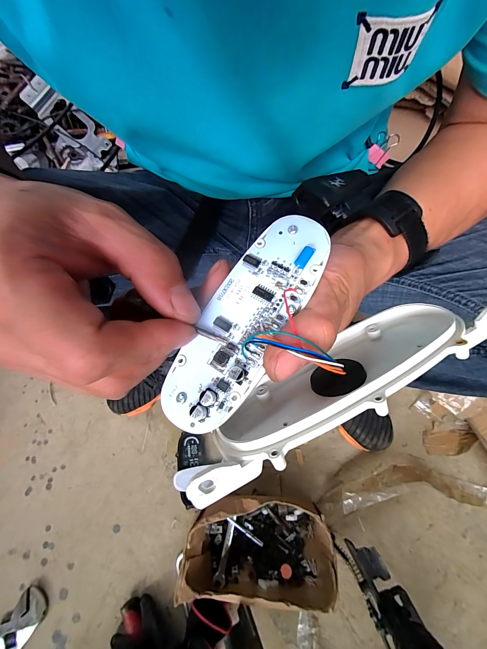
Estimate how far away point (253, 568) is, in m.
0.41
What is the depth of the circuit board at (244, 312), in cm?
12.8
